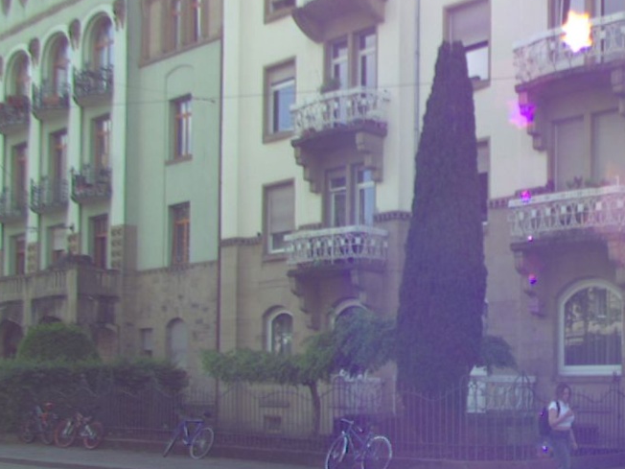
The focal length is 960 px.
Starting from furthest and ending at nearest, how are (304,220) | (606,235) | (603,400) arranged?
(304,220) → (606,235) → (603,400)

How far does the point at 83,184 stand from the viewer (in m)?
35.9

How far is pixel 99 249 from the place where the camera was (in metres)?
36.9

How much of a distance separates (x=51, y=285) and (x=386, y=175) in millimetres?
14374

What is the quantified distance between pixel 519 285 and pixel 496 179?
2633mm

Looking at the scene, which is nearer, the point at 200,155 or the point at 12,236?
the point at 200,155

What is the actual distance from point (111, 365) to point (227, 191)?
783 cm

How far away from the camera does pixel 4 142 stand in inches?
1676

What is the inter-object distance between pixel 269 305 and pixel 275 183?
349 centimetres

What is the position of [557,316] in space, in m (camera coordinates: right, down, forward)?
(5.36, 1.72, 20.62)

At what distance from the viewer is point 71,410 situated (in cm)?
2406

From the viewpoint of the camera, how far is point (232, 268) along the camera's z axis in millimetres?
30224

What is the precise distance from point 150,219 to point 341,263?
927cm

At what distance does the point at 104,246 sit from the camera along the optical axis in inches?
1431

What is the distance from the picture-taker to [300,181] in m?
28.6

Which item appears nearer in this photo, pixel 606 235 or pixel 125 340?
pixel 606 235

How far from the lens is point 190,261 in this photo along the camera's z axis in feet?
106

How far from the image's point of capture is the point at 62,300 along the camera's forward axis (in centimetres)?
3397

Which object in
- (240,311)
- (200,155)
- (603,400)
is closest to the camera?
(603,400)

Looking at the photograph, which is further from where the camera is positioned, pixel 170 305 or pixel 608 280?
pixel 170 305

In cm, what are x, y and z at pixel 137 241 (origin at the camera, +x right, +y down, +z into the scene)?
(-574, 32, 3491)

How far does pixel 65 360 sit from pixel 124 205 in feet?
25.0

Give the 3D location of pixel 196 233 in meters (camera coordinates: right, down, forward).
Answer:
(-3.55, 0.03, 32.26)
